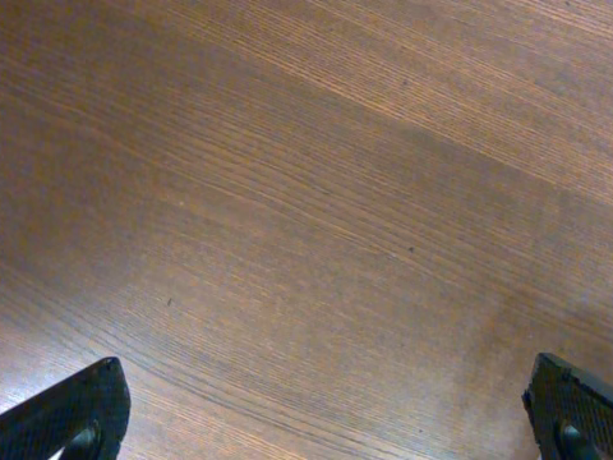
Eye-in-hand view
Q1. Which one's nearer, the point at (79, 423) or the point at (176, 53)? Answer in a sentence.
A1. Of the two, the point at (79, 423) and the point at (176, 53), the one nearest the camera is the point at (79, 423).

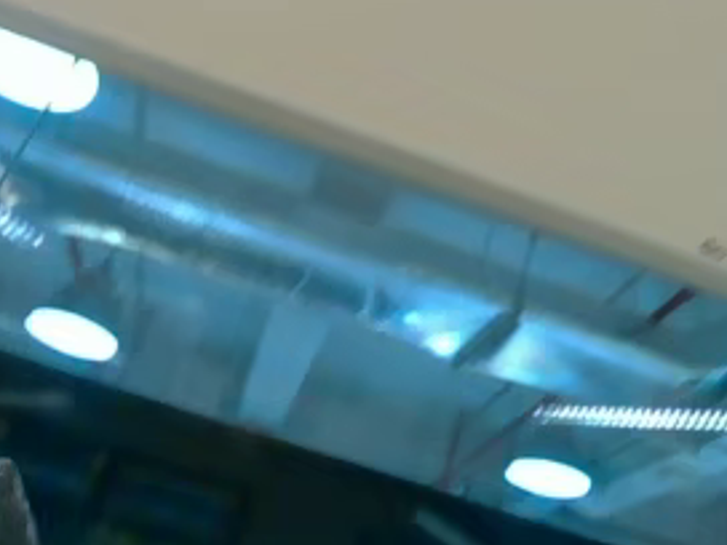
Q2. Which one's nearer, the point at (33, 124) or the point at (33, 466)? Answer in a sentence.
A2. Of the two, the point at (33, 124) and the point at (33, 466), the one nearest the camera is the point at (33, 466).

